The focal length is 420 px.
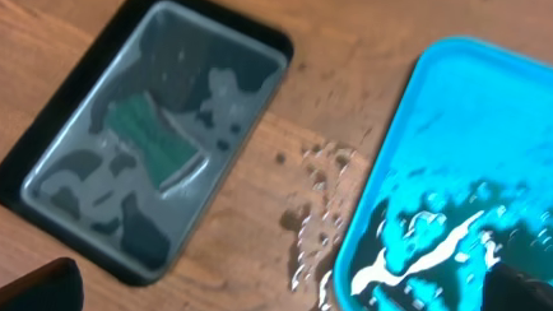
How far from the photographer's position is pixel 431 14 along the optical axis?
0.442 meters

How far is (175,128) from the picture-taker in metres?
0.414

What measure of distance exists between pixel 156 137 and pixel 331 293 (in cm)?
22.3

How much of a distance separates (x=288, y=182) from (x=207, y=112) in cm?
10.9

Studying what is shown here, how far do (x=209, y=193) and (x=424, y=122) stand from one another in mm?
220

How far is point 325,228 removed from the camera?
38.5cm

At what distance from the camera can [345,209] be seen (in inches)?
15.33

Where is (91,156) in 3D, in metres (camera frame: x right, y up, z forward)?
(-0.183, 0.000, 0.411)

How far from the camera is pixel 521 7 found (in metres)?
0.439

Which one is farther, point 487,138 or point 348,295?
point 487,138

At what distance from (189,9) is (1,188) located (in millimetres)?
259

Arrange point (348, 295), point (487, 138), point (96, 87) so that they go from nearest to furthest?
1. point (348, 295)
2. point (487, 138)
3. point (96, 87)

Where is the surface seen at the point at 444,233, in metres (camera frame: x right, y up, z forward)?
(0.152, -0.071, 0.375)

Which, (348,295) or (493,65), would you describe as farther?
(493,65)

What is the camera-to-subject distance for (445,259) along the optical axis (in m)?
0.370

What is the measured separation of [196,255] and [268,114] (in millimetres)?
152

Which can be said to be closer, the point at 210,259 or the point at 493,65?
the point at 210,259

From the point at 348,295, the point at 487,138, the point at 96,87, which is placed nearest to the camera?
the point at 348,295

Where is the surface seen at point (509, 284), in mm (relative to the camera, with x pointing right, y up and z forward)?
(48, -27, 86)

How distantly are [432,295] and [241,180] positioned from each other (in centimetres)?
19.9

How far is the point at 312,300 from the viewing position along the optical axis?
1.211 ft

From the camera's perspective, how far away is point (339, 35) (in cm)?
44.0

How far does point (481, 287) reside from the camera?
36.2cm
